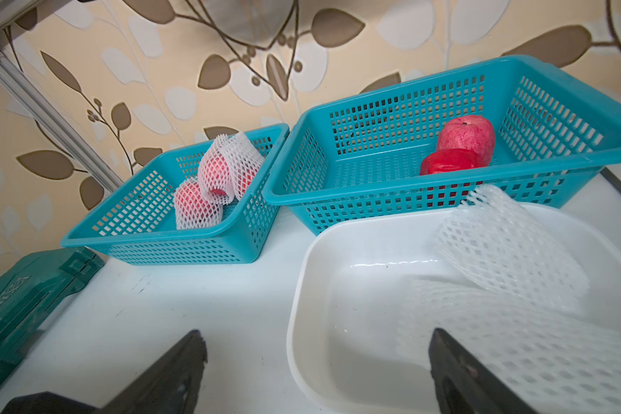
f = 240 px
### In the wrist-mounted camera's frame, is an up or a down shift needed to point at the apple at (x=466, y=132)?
up

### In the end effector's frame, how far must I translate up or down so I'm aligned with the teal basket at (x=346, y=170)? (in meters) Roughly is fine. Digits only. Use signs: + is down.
0.06

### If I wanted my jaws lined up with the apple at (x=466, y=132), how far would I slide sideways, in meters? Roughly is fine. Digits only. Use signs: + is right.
0.19

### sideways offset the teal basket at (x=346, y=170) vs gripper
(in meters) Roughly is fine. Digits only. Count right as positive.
0.06

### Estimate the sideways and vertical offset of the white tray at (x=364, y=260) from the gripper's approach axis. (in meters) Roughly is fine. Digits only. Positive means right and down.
(0.06, 0.10)

